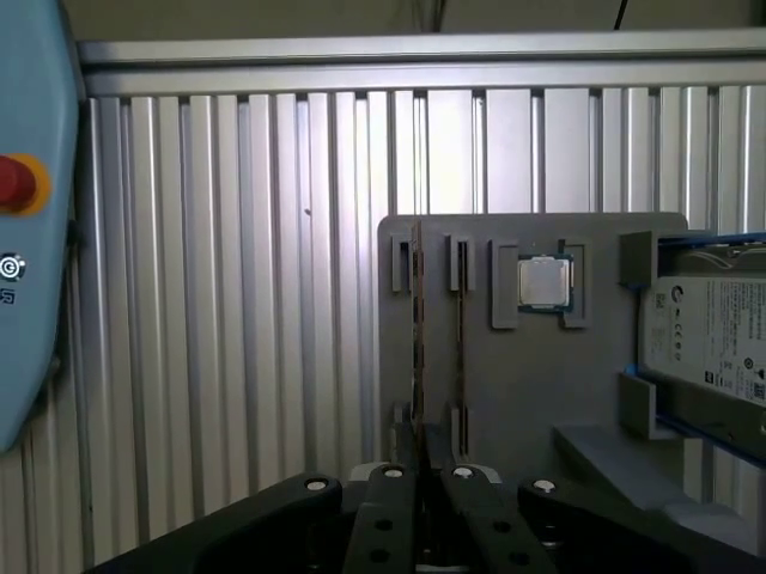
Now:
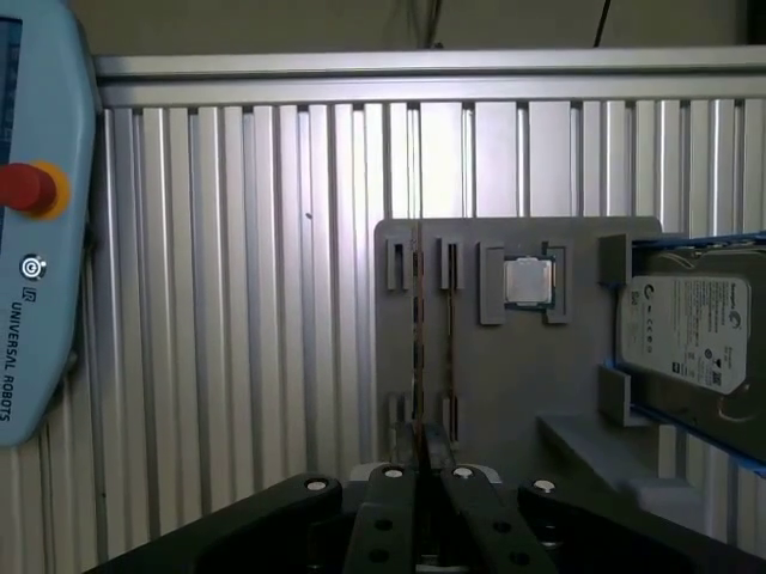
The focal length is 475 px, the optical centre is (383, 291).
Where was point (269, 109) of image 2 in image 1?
[266, 98]
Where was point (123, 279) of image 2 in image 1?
[111, 279]
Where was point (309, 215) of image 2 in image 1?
[308, 212]
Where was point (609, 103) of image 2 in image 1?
[631, 90]
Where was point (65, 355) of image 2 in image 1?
[46, 360]
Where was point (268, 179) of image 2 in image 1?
[265, 173]
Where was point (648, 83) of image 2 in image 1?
[672, 68]
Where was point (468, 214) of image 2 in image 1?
[479, 210]
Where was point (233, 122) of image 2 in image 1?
[228, 112]
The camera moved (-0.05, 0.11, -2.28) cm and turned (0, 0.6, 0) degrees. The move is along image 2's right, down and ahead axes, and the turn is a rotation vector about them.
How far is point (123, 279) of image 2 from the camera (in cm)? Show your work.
In image 1: (111, 279)
Lens distortion: small
Without the rotation = (111, 279) rotated by (0, -0.6, 0) degrees = (104, 279)
Shift in x = 104 - 123 = -19 px
Pixels from centre = 104 - 383 = -279 px
Depth = (focal length · move right - pixels from centre · move ahead) / shift = (475 · (-0.05) - (-279) · (-2.28)) / (-19) = (-23.75 - 636.12) / (-19) = -659.87 / (-19) = 34.7 cm
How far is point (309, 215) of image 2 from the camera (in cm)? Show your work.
In image 1: (308, 212)
Lens distortion: small
Without the rotation = (308, 212) rotated by (0, -0.6, 0) degrees = (303, 212)
Shift in x = 303 - 309 = -6 px, too small to triangulate
Depth ≈ 34.0 cm
